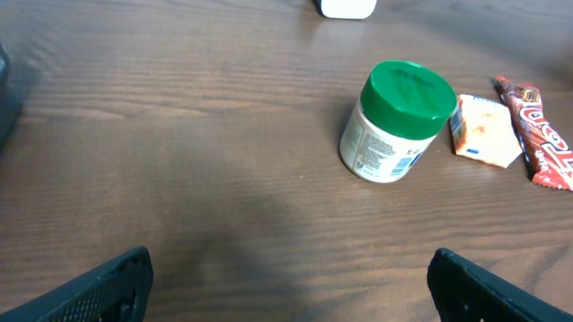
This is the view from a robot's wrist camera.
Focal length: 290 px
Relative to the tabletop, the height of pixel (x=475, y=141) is 22 mm.
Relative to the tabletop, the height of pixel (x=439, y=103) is 83 mm.
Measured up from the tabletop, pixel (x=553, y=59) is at 0 mm.
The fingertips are 107 mm off the tabletop.
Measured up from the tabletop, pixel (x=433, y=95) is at 83 mm.
